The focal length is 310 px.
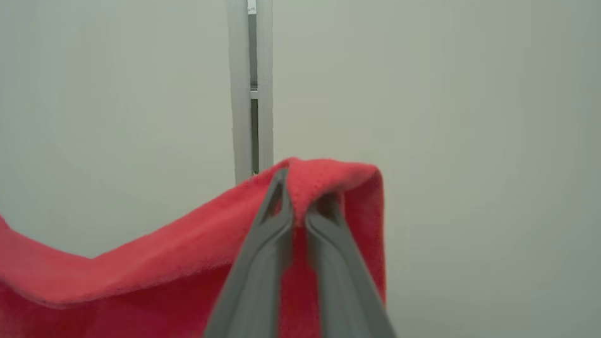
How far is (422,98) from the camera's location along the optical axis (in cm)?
56.1

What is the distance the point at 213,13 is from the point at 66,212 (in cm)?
65.4

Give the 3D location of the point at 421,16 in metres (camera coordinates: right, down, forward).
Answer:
(0.205, -0.260, 0.522)

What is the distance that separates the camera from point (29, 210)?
82.7cm

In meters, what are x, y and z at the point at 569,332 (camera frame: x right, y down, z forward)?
(0.530, 0.323, 0.626)

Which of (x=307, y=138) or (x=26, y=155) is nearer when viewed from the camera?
(x=307, y=138)

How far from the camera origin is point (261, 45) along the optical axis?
0.59 m

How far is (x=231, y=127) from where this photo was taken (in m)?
0.65

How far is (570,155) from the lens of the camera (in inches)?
21.32

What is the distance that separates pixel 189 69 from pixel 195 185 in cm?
25.4

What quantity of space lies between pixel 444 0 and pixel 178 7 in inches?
19.56

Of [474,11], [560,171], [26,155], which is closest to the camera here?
[474,11]

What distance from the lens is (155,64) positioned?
0.64 m

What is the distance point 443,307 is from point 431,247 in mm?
140

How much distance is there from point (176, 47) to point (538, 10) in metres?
0.65

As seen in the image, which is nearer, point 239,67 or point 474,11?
point 474,11

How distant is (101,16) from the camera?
24.86 inches

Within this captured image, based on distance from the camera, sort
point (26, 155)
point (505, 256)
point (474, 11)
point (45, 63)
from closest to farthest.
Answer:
1. point (474, 11)
2. point (505, 256)
3. point (45, 63)
4. point (26, 155)

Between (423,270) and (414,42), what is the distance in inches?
17.49

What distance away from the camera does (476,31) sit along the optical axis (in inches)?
20.18

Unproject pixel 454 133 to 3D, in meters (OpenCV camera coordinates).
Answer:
(0.277, -0.064, 0.569)

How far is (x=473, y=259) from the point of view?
626 mm

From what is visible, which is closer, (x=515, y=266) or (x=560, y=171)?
(x=560, y=171)
